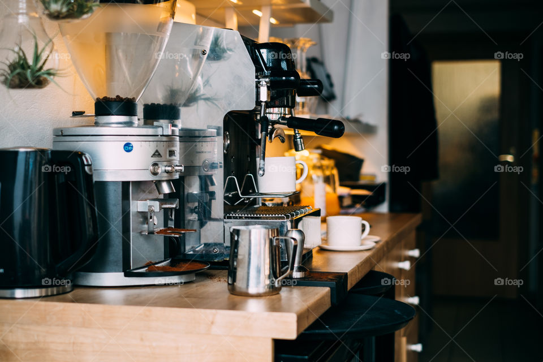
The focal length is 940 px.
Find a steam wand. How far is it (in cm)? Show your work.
Position in the image: (263, 122)
Edges: (261, 176), (264, 79)
Span in pixels = sqrt((264 - 261)**2 + (176 - 79)**2) = 97 px
True span ~ 17.3 cm
Depth = focal length * true span / span in pixels = 940 * 17.3 / 97 = 167.6 cm
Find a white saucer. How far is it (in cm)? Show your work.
Position in the image: (364, 240)
Edges: (321, 236), (380, 239)
Span in pixels = sqrt((380 - 321)**2 + (239 - 236)**2) = 59 px
True span ~ 13.2 cm
Depth = focal length * true span / span in pixels = 940 * 13.2 / 59 = 210.3 cm
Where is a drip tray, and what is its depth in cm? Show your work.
Position in the image: (270, 213)
Edges: (224, 216), (314, 210)
Span in pixels = sqrt((314 - 224)**2 + (216 - 210)**2) = 90 px
True span ~ 15.8 cm
Depth = focal length * true span / span in pixels = 940 * 15.8 / 90 = 165.0 cm
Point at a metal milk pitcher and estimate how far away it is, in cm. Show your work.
Position in the image: (258, 260)
Edges: (249, 296), (266, 226)
Span in pixels = sqrt((266 - 249)**2 + (296 - 226)**2) = 72 px
True span ~ 10.9 cm
Depth = focal length * true span / span in pixels = 940 * 10.9 / 72 = 142.3 cm
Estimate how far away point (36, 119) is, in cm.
160.1
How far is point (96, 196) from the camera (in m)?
1.48
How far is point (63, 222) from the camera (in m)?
1.44
